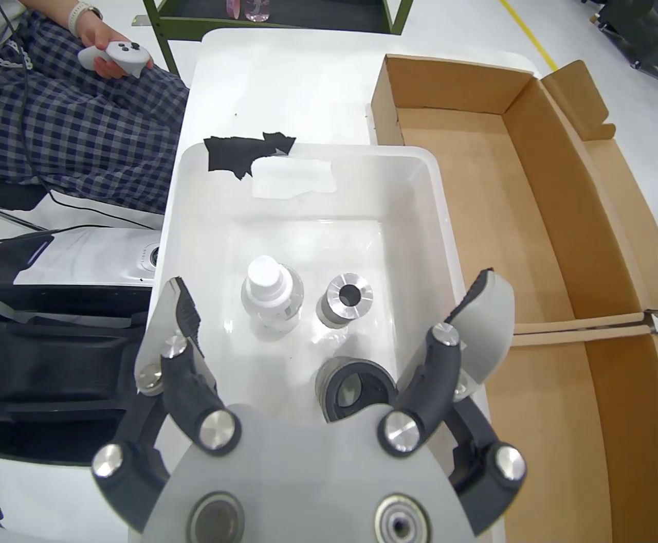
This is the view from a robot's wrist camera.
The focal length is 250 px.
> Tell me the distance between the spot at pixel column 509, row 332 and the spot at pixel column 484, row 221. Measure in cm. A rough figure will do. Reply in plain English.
The spot at pixel column 509, row 332 and the spot at pixel column 484, row 221 are 25cm apart.
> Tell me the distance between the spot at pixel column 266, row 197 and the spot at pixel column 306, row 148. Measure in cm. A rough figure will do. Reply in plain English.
The spot at pixel column 266, row 197 and the spot at pixel column 306, row 148 are 7cm apart.
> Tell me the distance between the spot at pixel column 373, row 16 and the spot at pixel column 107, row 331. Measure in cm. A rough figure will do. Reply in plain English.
The spot at pixel column 373, row 16 and the spot at pixel column 107, row 331 are 116cm apart.
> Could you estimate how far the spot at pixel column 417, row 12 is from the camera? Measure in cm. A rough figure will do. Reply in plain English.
Measured from the camera, the spot at pixel column 417, row 12 is 153cm away.
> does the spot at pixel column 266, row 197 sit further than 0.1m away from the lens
yes
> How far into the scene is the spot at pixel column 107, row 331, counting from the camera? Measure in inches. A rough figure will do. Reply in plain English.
The camera sees the spot at pixel column 107, row 331 at a depth of 20in.
